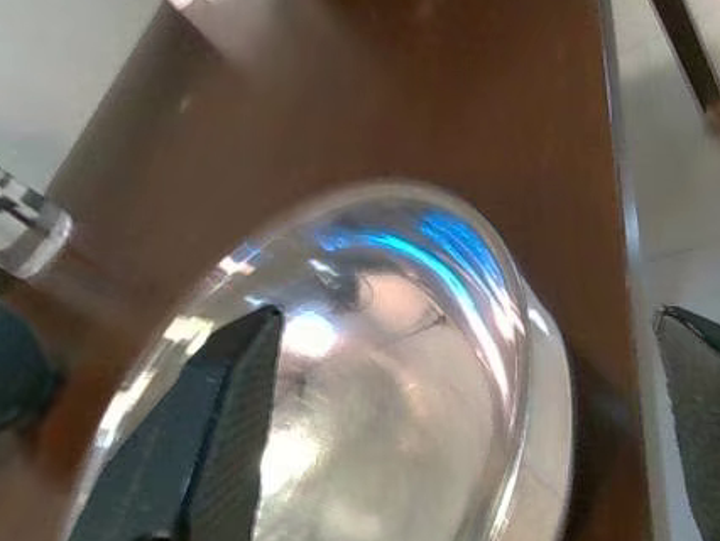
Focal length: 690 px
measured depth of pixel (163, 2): 98 cm
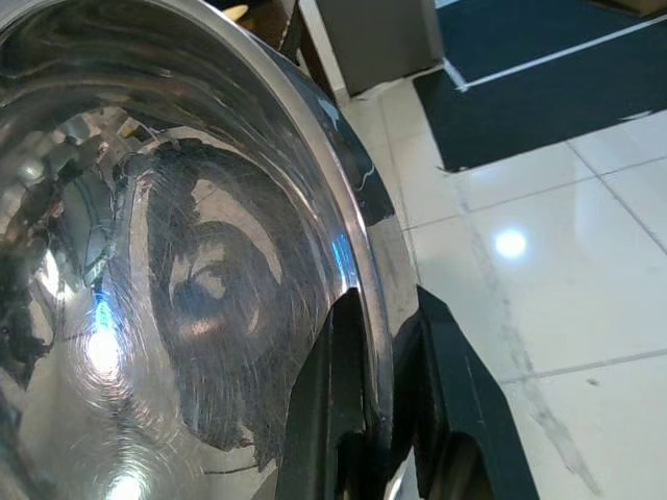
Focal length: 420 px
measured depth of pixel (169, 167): 13 cm
